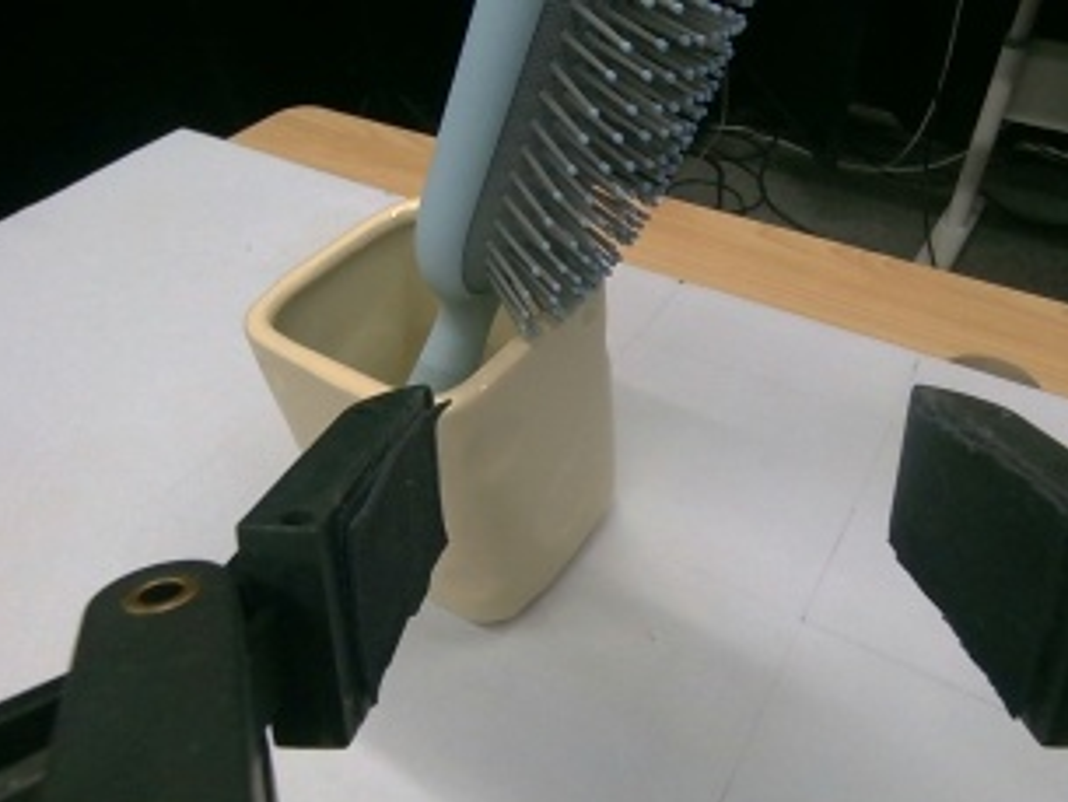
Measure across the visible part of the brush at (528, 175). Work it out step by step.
Actual span ≈ 5.1 cm
Edge pixels: (440, 149), (648, 211)
Apparent span = √((648 - 440)² + (211 - 149)²) = 217 px
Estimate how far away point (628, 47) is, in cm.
15.3
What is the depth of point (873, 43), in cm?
146.4
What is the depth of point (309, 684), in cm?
7.2
